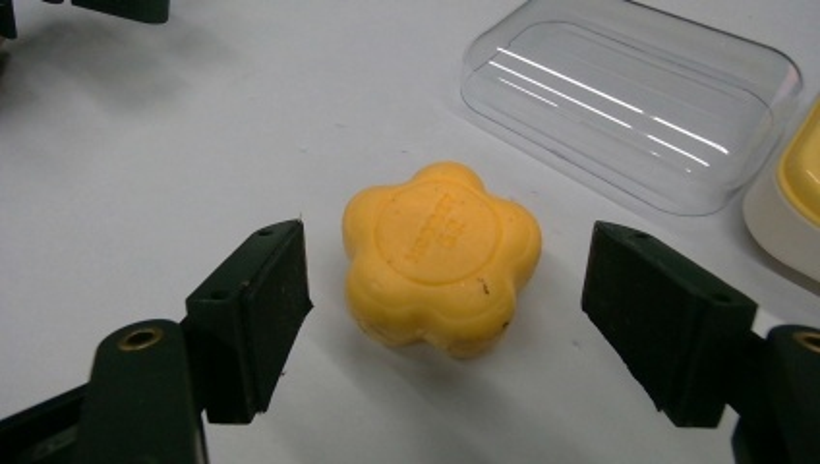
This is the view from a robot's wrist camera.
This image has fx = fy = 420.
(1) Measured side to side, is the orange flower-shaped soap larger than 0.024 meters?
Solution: Yes.
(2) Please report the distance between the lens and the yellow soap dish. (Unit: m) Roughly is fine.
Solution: 0.13
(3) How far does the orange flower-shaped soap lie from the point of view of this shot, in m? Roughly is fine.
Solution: 0.12
